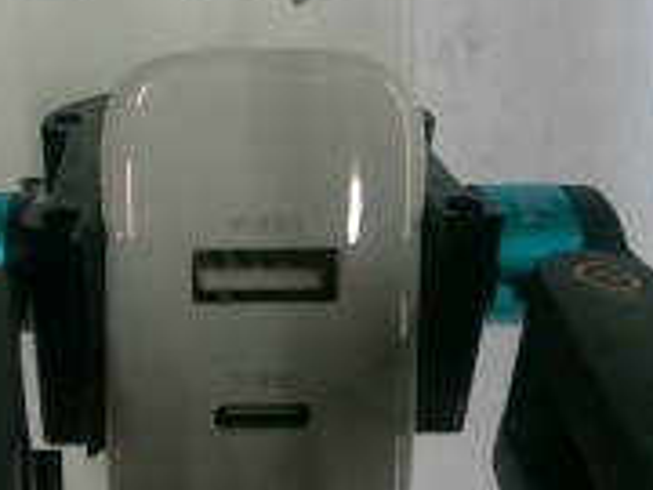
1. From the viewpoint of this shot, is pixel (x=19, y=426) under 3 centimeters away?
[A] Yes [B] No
[B] No
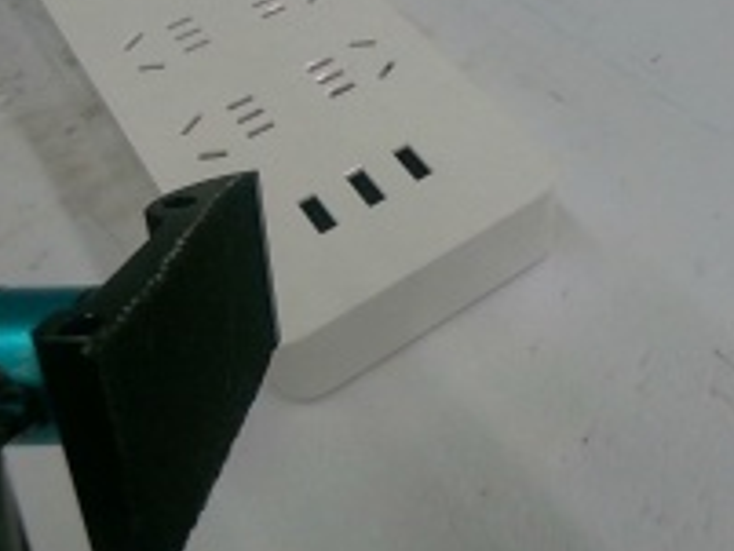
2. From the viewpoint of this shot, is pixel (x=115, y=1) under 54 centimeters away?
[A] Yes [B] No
[A] Yes
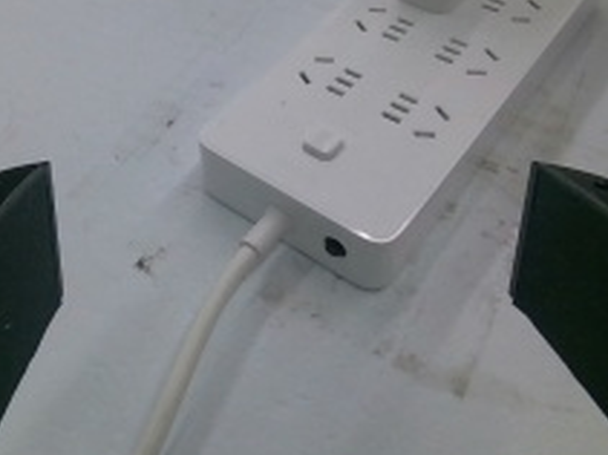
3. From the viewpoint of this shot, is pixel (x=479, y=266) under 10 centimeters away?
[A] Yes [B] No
[B] No
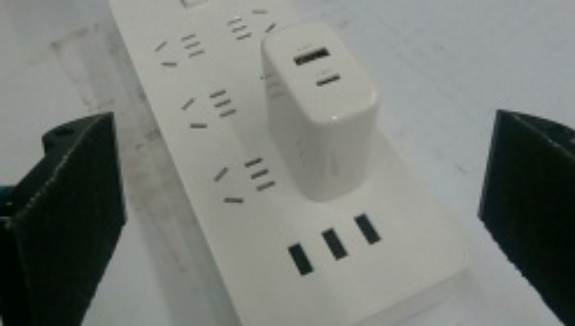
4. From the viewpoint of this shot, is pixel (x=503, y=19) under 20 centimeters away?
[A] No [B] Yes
[A] No
